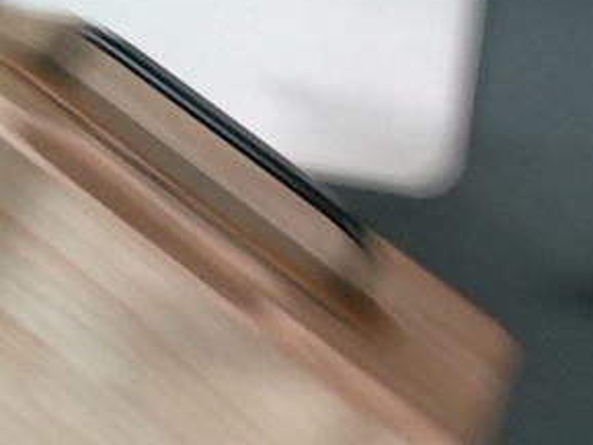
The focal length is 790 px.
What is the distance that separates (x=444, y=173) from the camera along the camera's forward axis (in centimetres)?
56.5

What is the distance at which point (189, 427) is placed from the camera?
38.2 cm

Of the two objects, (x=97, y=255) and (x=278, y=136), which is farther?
(x=278, y=136)

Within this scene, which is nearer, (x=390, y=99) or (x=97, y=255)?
(x=97, y=255)

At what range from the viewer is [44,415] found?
16.20 inches

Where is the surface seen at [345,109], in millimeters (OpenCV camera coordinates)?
(37, -82, 580)

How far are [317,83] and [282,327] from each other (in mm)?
380

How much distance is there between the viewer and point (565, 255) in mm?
546

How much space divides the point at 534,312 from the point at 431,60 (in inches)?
7.76

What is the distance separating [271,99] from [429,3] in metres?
0.136

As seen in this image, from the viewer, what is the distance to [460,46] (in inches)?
21.40

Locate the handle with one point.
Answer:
(230,150)

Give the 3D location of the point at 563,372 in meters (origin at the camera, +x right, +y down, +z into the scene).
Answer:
(0.197, 0.111, 0.564)

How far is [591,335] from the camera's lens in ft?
1.806

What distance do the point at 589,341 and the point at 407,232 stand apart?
156mm

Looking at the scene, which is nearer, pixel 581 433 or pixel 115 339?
pixel 115 339

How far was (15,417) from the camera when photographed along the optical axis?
0.417 meters

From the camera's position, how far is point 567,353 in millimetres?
560
